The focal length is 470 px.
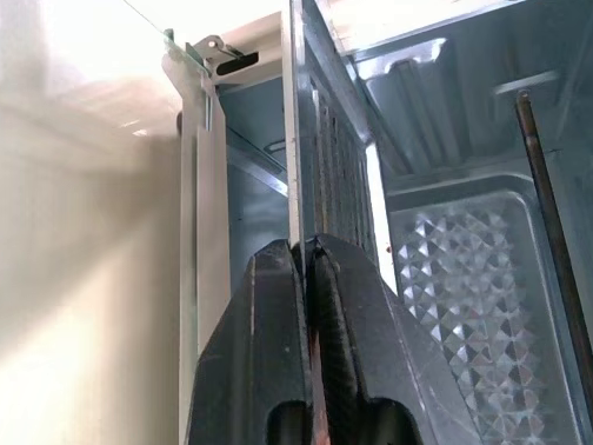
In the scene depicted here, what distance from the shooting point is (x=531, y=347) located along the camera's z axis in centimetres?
26.4

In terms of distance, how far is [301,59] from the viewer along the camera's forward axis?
0.108 meters

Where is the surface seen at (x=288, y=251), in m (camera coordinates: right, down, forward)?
(-0.001, 0.005, 0.083)

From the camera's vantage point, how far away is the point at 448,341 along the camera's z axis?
310 millimetres

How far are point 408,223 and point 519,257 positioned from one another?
0.073 m

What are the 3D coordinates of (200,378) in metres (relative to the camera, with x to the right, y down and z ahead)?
(-0.013, 0.022, 0.064)

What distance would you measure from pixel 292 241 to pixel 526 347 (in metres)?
0.230

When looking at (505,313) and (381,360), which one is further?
(505,313)

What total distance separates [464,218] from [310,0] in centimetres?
22.5

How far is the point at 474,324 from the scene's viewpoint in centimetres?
28.5

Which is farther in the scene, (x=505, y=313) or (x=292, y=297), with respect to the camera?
(x=505, y=313)

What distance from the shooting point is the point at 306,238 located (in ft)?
0.284

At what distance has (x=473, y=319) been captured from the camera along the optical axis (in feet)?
0.937

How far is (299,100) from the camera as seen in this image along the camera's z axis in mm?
101

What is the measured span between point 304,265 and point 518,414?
24.2 centimetres

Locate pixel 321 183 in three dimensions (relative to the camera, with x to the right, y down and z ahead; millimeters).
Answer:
(6, -9, 105)

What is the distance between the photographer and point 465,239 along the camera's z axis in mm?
301

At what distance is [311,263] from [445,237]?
0.243 m

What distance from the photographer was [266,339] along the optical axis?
6.1 cm
